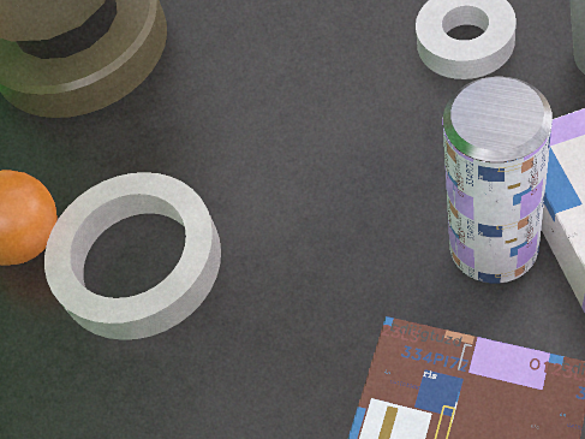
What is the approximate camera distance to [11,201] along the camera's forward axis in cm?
59.2

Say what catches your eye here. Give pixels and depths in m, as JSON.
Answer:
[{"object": "can", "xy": [496, 176], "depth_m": 0.466}]

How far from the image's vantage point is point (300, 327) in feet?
1.877

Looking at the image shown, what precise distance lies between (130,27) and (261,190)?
0.162 m

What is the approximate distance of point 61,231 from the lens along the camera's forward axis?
611 millimetres

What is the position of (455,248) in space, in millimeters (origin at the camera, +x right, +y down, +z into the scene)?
(96, 17, 554)

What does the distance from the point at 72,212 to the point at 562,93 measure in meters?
0.333

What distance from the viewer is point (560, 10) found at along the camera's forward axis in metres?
0.669

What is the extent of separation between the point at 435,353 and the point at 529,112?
128 mm

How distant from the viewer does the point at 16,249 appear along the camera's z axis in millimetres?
597

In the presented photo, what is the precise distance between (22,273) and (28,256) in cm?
2.4

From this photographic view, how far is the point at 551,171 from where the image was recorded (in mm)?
553

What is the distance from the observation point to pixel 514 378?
0.464 metres

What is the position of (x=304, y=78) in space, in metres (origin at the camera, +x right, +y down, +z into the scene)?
(0.009, -0.100, 0.675)

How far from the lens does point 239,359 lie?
1.864ft
